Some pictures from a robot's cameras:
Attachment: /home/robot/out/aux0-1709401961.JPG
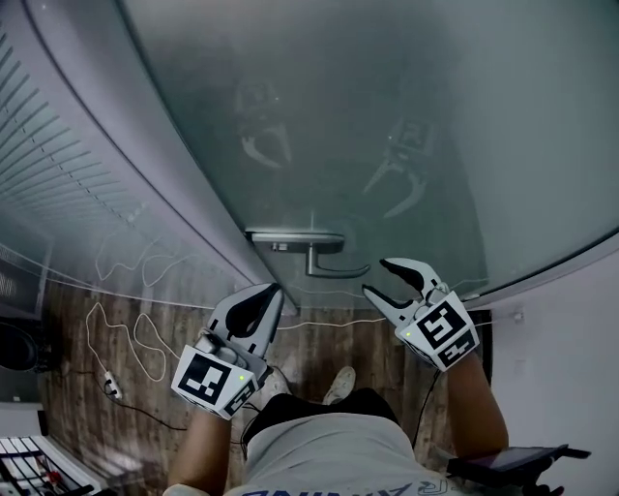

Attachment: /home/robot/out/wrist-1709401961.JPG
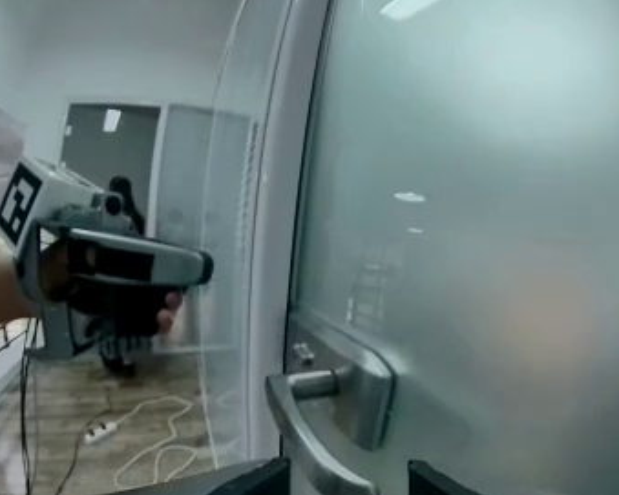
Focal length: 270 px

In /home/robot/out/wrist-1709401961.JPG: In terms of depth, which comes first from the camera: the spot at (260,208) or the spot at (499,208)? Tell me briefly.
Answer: The spot at (499,208).
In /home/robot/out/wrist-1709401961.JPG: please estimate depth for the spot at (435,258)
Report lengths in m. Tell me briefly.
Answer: Maybe 0.149 meters.
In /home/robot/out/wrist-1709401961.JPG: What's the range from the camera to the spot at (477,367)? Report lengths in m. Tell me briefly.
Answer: 0.112 meters from the camera.
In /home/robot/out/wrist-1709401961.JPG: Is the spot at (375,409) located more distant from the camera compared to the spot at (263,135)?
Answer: Nope
